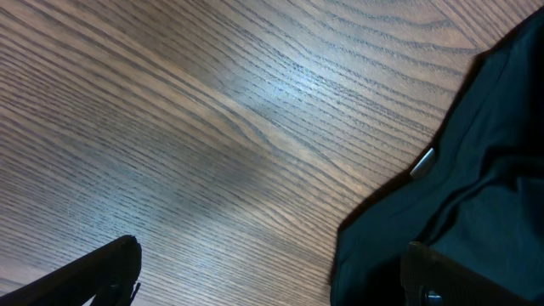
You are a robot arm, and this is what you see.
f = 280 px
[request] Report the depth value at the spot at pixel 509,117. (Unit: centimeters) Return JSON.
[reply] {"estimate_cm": 21.6}
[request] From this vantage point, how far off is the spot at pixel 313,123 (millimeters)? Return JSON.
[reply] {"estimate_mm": 189}
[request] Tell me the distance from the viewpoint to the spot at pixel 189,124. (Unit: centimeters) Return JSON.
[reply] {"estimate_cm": 17.3}
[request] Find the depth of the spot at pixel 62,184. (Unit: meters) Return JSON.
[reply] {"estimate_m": 0.168}
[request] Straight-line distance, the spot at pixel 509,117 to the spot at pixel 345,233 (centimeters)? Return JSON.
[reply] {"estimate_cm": 15.9}
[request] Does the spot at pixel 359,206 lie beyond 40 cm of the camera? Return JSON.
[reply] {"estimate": false}
